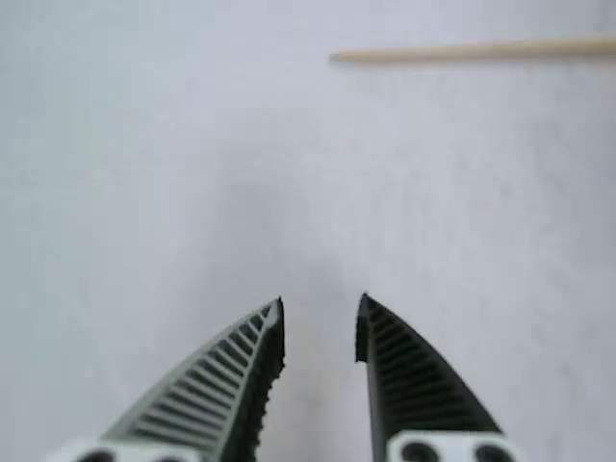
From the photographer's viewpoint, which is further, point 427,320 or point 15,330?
point 15,330

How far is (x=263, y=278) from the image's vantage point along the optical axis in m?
0.229

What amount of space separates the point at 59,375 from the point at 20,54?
224 millimetres

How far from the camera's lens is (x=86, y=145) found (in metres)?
0.279

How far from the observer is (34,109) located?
300 mm

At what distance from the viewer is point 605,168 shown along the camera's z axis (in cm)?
18.6

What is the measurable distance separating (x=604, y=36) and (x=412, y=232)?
0.121m

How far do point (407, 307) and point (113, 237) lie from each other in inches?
6.84

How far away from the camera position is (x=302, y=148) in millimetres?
235

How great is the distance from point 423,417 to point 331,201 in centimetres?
14.6

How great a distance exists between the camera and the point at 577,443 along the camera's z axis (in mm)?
171

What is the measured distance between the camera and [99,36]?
0.291 m

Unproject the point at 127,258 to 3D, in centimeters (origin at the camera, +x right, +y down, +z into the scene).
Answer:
(-9.9, 1.9, 25.6)

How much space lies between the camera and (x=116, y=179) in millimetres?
268

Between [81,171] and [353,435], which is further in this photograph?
[81,171]

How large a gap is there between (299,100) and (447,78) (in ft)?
0.258

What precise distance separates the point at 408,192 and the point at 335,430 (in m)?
0.117

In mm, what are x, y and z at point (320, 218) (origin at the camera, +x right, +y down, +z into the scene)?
(12, -3, 225)

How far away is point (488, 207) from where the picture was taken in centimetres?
19.9

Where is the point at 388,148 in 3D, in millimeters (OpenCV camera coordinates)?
(45, -38, 219)

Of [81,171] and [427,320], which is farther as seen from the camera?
[81,171]
